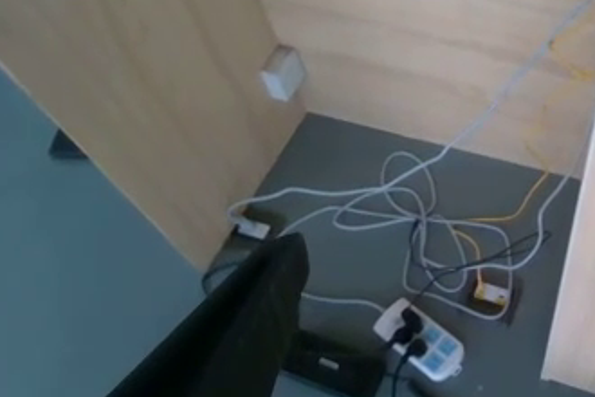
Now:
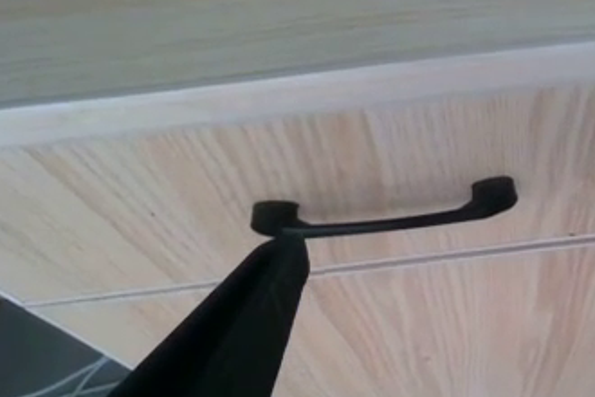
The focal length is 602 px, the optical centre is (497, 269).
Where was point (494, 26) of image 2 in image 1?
out of view
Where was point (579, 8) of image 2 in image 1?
out of view
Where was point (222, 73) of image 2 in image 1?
out of view
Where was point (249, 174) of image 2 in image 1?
out of view
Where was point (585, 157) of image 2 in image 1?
out of view
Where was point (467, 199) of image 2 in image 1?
out of view
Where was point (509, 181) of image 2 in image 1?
out of view
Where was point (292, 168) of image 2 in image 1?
out of view
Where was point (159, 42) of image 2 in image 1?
out of view
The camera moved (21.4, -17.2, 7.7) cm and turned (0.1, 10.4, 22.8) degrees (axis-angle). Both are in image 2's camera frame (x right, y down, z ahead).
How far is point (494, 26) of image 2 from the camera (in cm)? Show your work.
Same point in image 1: out of view, so can't triangulate
Depth by eye ≈ 22.9 cm
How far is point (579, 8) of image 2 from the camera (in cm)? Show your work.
Same point in image 1: out of view, so can't triangulate
Depth by eye ≈ 23.2 cm
